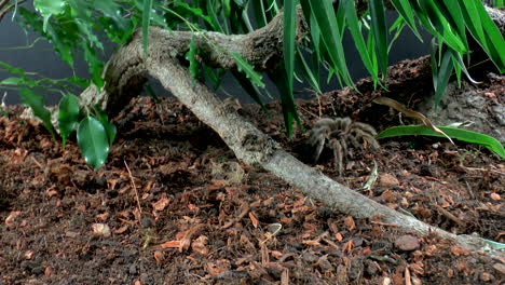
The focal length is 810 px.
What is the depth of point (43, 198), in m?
1.135
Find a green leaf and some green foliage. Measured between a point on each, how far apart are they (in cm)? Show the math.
Green leaf: at (442, 77), depth ~ 125.6 cm
Green foliage: at (68, 116), depth ~ 119.5 cm
Difference across the image ~ 56.7 cm
Depth difference = 125.6 - 119.5 = 6.1 cm
Distance = sqrt(difference across the image**2 + depth difference**2) = sqrt(56.7**2 + 6.1**2) = 57.0 cm
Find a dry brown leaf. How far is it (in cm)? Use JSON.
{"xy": [410, 113], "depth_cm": 120.2}
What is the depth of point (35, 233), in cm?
106.9
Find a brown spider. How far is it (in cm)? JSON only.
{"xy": [340, 138], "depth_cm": 125.0}
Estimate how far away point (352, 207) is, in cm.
105.2
